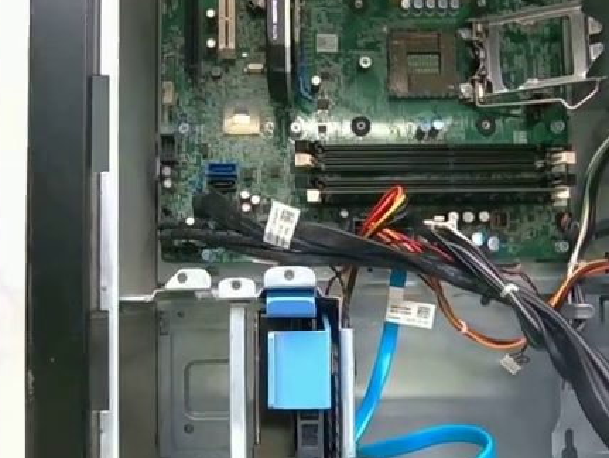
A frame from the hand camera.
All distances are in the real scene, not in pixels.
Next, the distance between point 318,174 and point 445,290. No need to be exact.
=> 11 centimeters
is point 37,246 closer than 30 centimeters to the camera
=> yes
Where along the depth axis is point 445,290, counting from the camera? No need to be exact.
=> 35 centimeters
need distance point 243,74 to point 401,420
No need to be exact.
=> 23 centimeters
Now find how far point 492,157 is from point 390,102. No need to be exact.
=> 7 centimeters
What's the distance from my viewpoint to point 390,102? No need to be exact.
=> 34 centimeters
